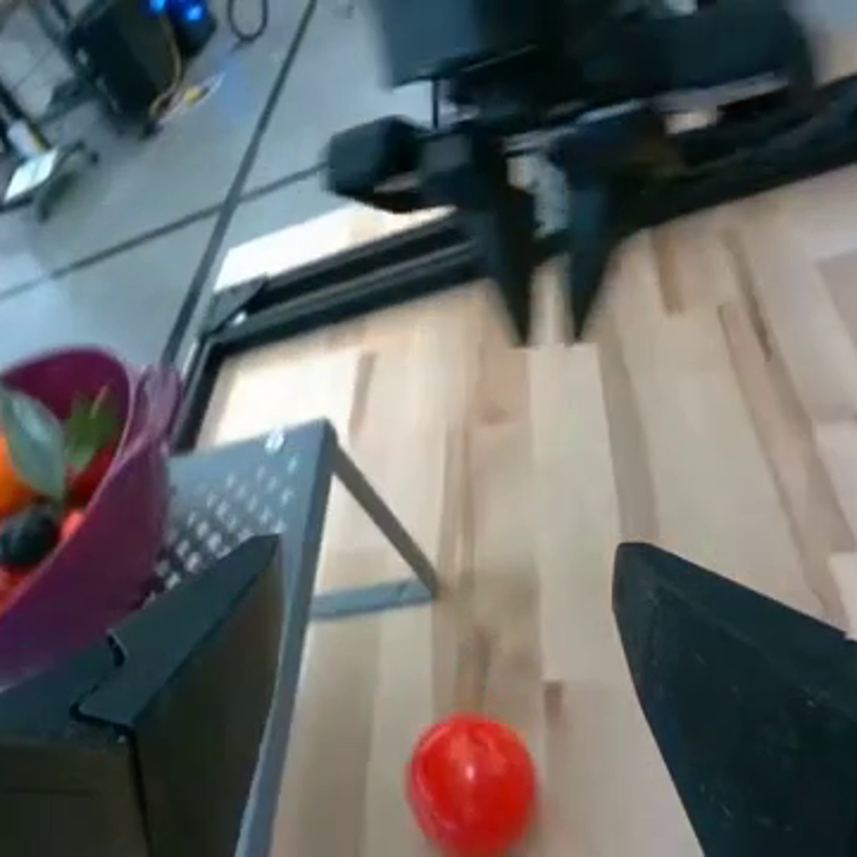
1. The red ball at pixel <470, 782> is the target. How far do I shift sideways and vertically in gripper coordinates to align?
right by 2.5 centimetres, down by 18.1 centimetres
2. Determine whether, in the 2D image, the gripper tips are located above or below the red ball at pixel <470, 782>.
above
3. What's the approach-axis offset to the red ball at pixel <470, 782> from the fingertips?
14.6 centimetres
